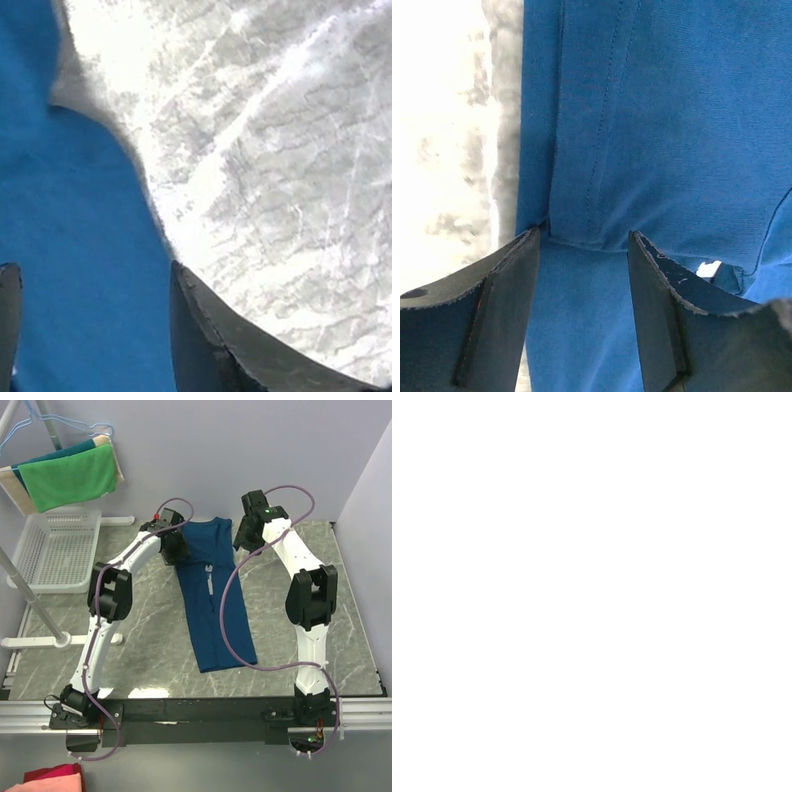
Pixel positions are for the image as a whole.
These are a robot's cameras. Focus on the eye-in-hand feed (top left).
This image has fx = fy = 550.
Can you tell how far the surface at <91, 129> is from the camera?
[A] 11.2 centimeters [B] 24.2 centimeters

[B] 24.2 centimeters

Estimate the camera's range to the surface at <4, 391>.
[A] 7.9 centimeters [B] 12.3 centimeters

[B] 12.3 centimeters

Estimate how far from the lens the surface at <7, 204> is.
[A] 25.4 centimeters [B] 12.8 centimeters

[A] 25.4 centimeters

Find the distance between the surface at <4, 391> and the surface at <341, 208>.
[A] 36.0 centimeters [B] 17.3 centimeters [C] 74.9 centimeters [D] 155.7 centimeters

[B] 17.3 centimeters

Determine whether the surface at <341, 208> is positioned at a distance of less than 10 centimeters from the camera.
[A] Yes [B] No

[B] No

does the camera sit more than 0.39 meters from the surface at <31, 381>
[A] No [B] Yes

[A] No

